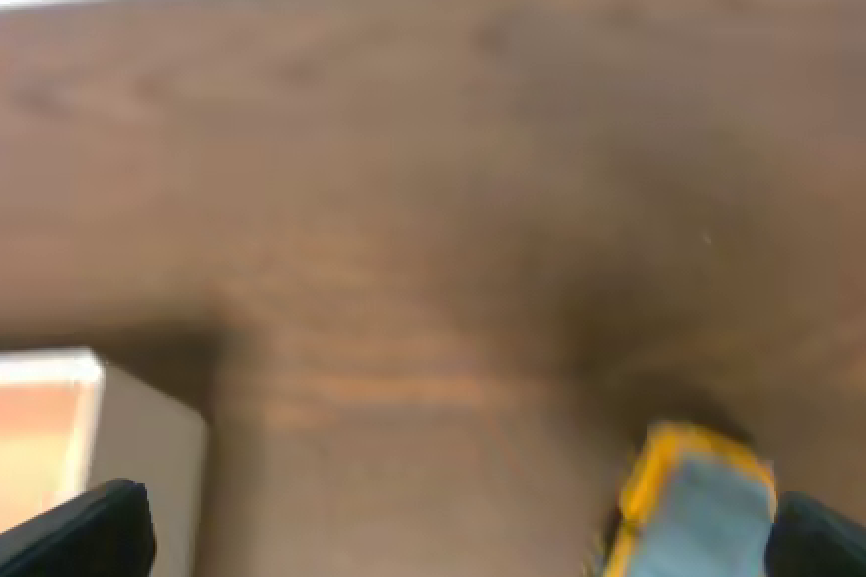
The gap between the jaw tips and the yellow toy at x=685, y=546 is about 179 millimeters.
